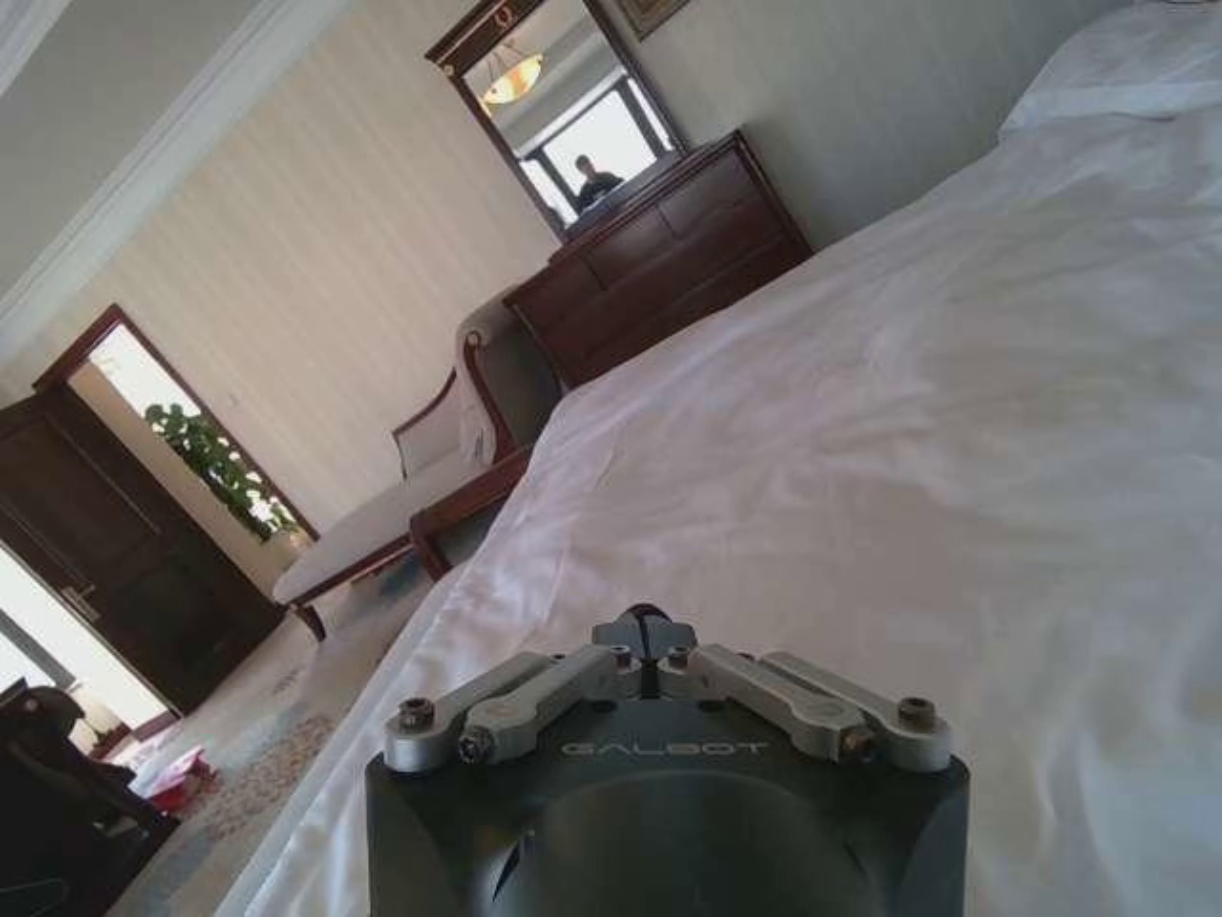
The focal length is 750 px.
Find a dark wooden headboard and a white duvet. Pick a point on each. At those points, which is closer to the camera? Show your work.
Dark wooden headboard: pixel (707, 234), depth ≈ 285.3 cm
White duvet: pixel (927, 469), depth ≈ 57.1 cm
Depths: 57.1 < 285.3
Answer: white duvet
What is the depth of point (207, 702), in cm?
432.0
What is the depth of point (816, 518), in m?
0.608
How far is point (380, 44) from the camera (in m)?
3.227
